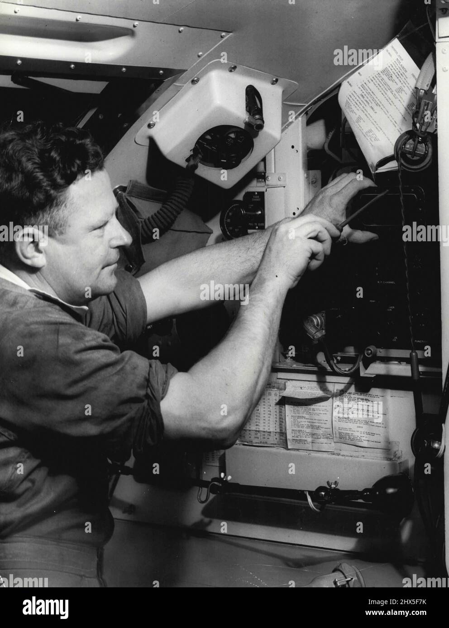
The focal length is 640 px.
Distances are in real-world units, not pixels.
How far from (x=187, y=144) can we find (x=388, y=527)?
4.53 ft

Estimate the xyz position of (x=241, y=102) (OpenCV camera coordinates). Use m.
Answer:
(0.05, -0.65, 1.96)

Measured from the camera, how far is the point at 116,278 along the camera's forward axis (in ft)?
5.86

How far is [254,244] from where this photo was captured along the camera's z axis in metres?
1.97

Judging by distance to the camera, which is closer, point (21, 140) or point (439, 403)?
point (21, 140)

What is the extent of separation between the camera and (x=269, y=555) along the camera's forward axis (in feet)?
7.03

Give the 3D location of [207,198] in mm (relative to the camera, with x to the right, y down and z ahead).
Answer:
(-62, -416, 2277)

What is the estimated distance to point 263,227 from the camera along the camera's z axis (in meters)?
2.19

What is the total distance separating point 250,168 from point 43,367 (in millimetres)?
1052

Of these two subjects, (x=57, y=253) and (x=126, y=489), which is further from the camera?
(x=126, y=489)

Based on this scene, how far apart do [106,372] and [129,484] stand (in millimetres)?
1211

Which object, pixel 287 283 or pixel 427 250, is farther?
pixel 427 250

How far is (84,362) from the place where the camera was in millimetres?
1386

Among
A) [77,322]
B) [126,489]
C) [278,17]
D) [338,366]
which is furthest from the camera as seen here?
[126,489]

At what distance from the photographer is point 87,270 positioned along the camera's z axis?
163 centimetres

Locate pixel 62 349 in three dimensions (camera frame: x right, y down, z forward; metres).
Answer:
(-0.35, 0.08, 1.38)

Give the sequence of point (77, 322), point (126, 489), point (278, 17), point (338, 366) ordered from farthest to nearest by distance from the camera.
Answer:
point (126, 489) > point (338, 366) > point (278, 17) > point (77, 322)

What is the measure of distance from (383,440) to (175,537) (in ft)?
2.81

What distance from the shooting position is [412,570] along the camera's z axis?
195 cm

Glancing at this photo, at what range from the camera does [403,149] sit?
1.70m

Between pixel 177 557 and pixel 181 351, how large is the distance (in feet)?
2.35

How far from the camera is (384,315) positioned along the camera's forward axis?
1.99 meters

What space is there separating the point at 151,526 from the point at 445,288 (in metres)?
1.48
